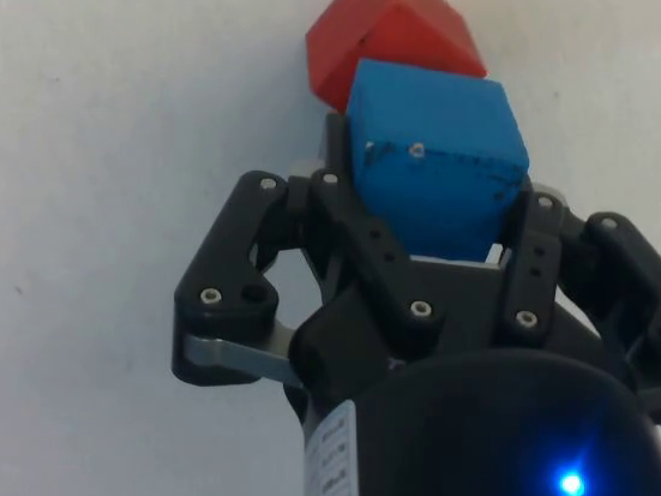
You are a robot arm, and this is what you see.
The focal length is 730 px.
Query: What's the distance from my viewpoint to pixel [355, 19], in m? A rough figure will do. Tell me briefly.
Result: The camera is separated from pixel [355, 19] by 0.28 m.
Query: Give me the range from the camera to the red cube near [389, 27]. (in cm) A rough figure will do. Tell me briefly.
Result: Relative to the camera, the red cube near [389, 27] sits at a depth of 26 cm.
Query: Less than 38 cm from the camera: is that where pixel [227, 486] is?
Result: no
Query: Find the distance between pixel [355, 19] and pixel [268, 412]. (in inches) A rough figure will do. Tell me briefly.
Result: From pixel [355, 19] to pixel [268, 412] it is 12 in.
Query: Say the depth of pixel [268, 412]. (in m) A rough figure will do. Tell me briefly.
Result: Pixel [268, 412] appears at a camera distance of 0.50 m.
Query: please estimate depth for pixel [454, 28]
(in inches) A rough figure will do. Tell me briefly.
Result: The estimated depth of pixel [454, 28] from the camera is 11 in.
